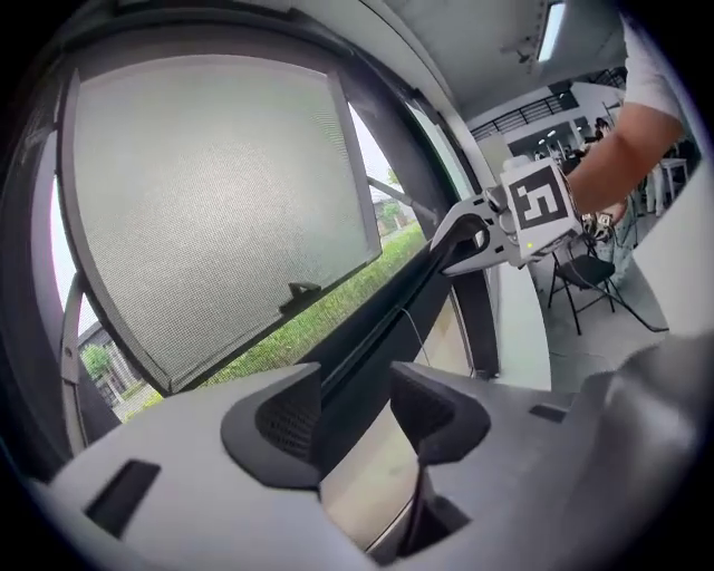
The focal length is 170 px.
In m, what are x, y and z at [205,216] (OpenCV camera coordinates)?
(-0.318, -0.144, 0.276)

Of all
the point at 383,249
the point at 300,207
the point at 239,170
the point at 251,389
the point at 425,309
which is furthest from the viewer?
the point at 383,249

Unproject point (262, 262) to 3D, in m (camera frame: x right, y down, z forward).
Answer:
(-0.231, -0.054, 0.389)

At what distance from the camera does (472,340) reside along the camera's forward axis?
63.3 cm

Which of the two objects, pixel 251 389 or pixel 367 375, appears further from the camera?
pixel 367 375

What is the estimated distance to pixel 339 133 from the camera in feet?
1.622

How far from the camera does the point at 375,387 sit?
169 mm

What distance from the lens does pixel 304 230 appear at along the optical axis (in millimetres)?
464

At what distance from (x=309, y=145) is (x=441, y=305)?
0.576 meters

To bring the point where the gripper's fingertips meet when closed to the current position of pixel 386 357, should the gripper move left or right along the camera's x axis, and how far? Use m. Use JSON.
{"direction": "right", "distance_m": 0.028}

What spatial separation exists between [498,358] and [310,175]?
1030mm

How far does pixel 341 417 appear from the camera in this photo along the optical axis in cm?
13.5

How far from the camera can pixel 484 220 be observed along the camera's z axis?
0.590 feet

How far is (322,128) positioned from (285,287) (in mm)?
537

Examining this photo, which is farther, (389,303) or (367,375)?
(389,303)

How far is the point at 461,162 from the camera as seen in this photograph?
4.874 ft

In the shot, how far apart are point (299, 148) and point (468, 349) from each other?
3.319 feet

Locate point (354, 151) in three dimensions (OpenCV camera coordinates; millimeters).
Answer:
(-3, -487, 522)

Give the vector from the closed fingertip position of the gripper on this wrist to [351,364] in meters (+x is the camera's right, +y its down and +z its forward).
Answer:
(-0.011, 0.023, 0.041)

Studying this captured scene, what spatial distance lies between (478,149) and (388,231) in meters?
2.872

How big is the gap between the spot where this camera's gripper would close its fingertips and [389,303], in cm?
10.2

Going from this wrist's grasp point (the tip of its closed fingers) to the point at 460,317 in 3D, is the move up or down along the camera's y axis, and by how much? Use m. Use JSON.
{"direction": "down", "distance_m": 0.085}

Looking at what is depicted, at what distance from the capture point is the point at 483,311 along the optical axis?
554 millimetres

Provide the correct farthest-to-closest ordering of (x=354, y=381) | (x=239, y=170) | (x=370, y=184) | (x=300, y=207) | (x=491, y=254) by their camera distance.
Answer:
1. (x=370, y=184)
2. (x=300, y=207)
3. (x=239, y=170)
4. (x=491, y=254)
5. (x=354, y=381)

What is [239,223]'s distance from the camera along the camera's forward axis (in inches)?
13.12

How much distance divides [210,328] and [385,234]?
0.655 meters

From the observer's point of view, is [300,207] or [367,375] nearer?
[367,375]
